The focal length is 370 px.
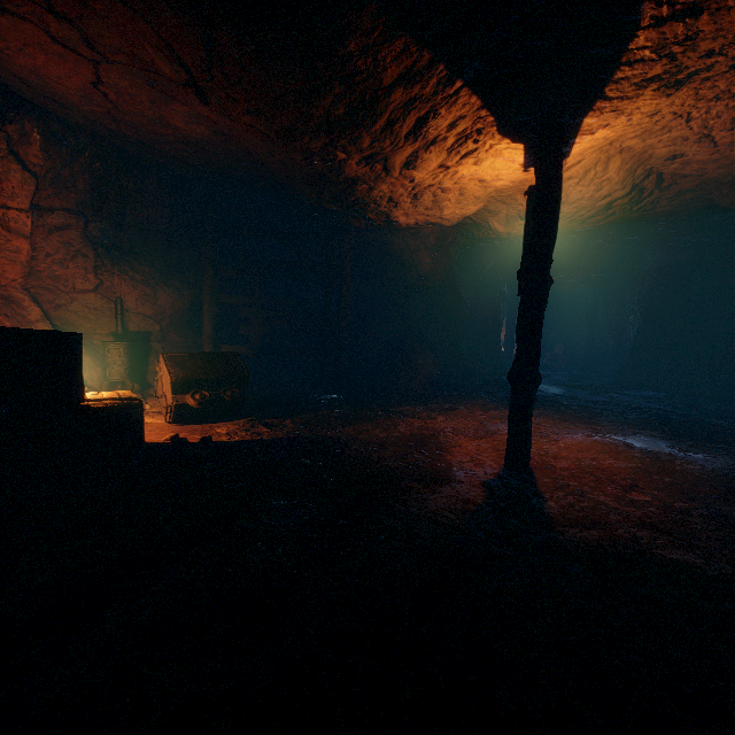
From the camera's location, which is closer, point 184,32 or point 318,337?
point 184,32

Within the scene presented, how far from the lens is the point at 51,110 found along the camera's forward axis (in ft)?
20.0

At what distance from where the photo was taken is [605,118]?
15.8 ft

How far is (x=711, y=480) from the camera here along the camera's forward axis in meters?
5.23

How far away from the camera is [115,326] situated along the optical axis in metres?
9.08

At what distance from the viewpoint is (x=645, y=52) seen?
3.64m

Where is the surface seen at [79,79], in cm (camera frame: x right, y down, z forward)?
(-387, -387, 494)

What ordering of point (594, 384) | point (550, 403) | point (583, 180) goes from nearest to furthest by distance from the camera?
point (583, 180) < point (550, 403) < point (594, 384)

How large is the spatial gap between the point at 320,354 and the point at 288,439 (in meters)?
4.40

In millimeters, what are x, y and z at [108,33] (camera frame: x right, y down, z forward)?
(-2765, -3562, 3924)

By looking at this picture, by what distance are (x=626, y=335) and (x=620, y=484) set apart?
1359 centimetres

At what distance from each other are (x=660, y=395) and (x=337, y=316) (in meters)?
11.3

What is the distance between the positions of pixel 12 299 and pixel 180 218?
3.87 meters

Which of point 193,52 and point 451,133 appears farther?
point 451,133

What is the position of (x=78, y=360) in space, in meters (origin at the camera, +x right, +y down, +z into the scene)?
(-3.65, -0.09, 4.64)

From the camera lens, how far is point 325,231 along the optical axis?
10234 mm

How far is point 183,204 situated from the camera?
896 cm

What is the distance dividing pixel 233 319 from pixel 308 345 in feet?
8.00

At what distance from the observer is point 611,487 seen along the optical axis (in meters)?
4.99

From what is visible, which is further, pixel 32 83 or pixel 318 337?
pixel 318 337

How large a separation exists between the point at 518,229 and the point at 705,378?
9.59m

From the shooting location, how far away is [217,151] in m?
6.82

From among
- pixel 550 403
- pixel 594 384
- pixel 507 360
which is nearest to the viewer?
pixel 550 403
